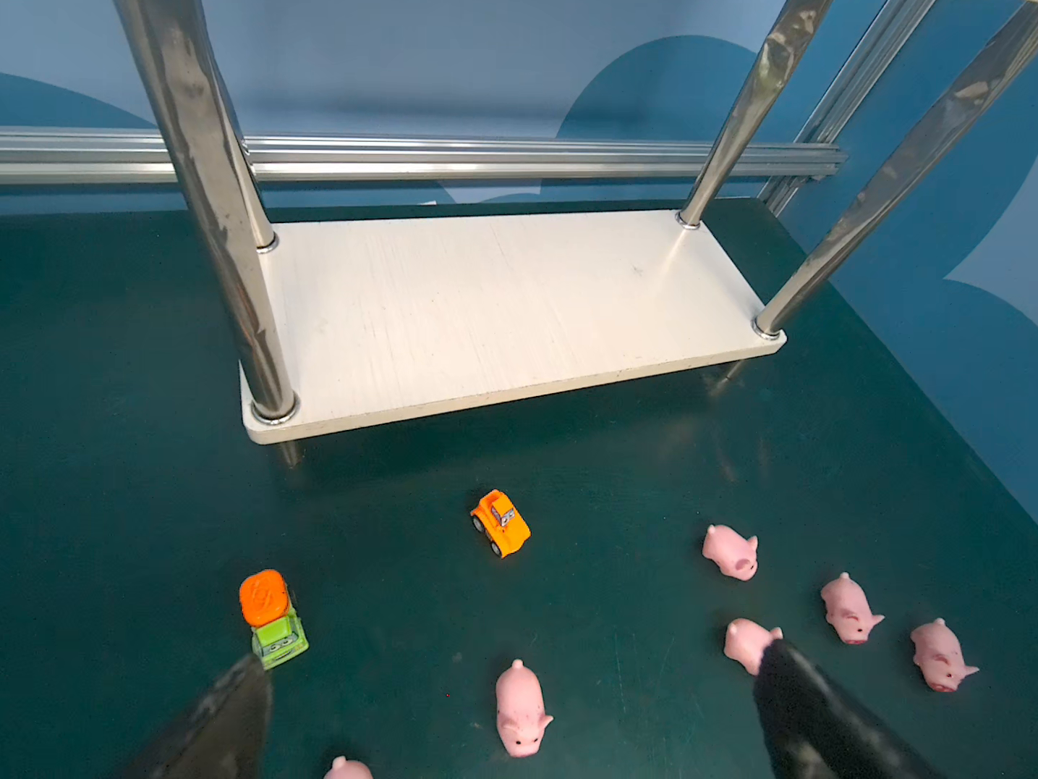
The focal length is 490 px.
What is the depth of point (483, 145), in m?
0.512
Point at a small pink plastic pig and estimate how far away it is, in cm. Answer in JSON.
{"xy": [936, 644], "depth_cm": 39.6}
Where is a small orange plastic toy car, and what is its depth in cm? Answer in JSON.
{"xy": [498, 518], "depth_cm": 36.3}
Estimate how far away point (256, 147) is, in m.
0.439
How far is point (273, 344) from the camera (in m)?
0.279
